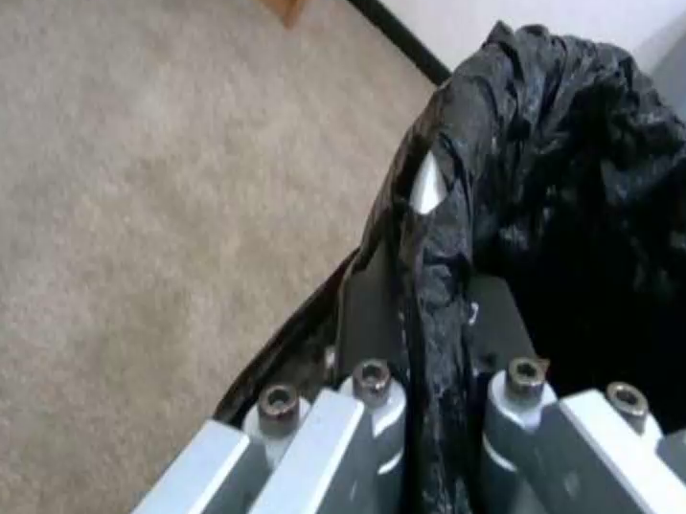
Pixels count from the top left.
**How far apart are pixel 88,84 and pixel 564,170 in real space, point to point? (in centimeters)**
56.6 cm

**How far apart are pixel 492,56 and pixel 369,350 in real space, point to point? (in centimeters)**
9.8 cm

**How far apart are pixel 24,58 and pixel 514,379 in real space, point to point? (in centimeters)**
62.5 cm

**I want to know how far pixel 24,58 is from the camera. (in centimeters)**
54.4 cm

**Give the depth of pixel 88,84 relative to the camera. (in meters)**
0.577 m

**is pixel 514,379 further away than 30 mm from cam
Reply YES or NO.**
YES

